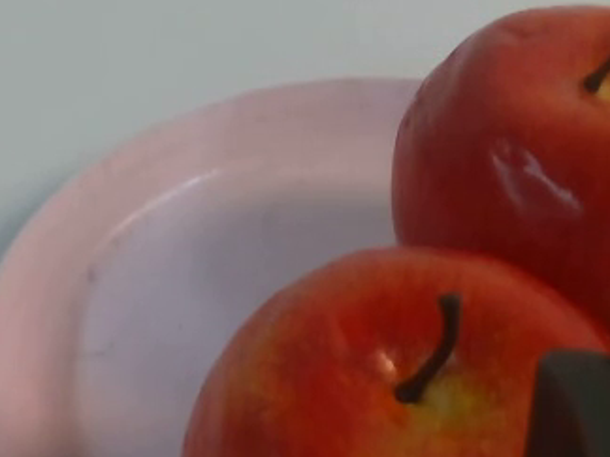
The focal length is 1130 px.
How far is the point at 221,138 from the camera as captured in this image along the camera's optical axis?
0.326m

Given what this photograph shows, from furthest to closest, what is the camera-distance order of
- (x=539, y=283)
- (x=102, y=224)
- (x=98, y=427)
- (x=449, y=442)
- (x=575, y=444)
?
(x=102, y=224) → (x=98, y=427) → (x=539, y=283) → (x=449, y=442) → (x=575, y=444)

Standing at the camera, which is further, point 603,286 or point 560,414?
point 603,286

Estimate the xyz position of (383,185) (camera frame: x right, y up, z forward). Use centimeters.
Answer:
(2.2, 1.2, 32.3)

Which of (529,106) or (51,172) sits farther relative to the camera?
(51,172)

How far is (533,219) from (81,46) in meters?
0.201

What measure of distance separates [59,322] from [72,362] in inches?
0.46

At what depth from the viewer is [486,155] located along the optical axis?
9.03 inches

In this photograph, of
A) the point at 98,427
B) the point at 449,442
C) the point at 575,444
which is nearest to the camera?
the point at 575,444

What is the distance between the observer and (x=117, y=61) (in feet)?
1.211

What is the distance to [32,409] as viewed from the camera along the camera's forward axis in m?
0.264

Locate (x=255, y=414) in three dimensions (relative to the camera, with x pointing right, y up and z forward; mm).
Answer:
(-8, -30, 181)

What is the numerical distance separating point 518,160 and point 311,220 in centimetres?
9.8

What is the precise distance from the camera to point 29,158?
0.337 meters

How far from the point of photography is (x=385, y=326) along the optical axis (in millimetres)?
191

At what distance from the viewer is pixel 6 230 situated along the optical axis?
12.46 inches

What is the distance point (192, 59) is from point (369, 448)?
218 millimetres

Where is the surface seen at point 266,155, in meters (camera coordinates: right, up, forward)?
(-0.011, 0.021, 0.329)

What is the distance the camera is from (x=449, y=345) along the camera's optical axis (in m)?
0.188

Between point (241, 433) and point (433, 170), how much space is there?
81 mm

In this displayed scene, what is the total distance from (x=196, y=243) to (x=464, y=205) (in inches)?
3.84

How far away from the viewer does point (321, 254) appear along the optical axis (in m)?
0.305

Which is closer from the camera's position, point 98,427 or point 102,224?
point 98,427
